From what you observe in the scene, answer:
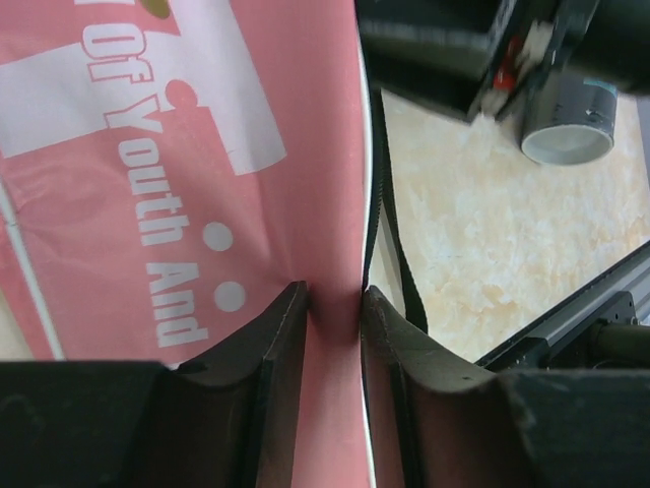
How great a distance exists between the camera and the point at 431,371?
7.2 centimetres

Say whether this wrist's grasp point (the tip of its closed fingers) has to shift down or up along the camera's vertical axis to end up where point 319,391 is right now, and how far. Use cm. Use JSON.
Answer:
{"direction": "down", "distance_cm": 3.6}

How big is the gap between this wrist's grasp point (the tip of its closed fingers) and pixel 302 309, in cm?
2.5

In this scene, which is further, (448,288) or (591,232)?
(591,232)

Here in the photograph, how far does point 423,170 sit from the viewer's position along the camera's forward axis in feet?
0.920

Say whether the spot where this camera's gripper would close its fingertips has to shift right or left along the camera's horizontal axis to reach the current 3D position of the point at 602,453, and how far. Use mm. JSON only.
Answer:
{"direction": "right", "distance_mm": 19}

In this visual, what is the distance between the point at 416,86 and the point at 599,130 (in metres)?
0.205

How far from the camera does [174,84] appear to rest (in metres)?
0.150

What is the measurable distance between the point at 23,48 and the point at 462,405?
0.175 metres

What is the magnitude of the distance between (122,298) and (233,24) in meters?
0.112

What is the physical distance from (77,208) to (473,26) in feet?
0.494

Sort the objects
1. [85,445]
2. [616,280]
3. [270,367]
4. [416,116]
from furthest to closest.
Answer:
[616,280], [416,116], [270,367], [85,445]

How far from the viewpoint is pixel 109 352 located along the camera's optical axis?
0.145 meters

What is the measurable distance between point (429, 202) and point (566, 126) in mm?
133

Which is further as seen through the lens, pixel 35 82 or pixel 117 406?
pixel 35 82

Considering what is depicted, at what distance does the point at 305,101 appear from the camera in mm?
144

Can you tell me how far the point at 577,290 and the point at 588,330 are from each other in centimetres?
4.1

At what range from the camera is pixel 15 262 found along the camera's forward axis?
137 millimetres

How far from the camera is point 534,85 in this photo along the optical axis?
0.140m

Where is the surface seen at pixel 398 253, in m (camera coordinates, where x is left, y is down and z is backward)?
(-0.045, 0.006, -0.264)

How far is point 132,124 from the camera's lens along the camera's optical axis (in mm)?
145

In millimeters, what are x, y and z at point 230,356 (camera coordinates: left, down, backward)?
(21, 23, -82)

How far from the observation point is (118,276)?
145 mm

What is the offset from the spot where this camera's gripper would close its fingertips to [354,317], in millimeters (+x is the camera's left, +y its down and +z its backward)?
(-8, 7, 9)

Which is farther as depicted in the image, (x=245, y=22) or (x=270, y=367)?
(x=245, y=22)

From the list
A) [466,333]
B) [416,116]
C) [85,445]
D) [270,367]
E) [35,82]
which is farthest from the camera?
[466,333]

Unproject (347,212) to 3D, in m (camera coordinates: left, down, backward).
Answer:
(-0.006, -0.011, -0.136)
